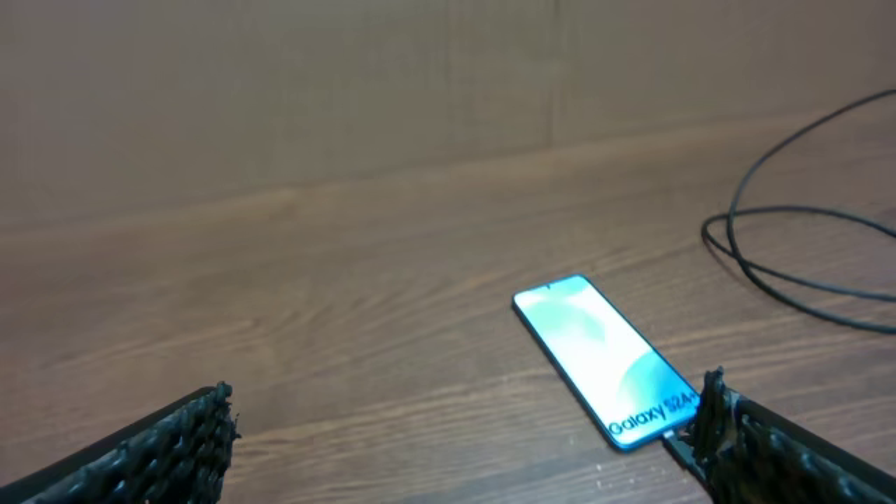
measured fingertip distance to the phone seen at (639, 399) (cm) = 26.6
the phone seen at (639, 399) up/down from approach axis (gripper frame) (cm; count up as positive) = -15.8
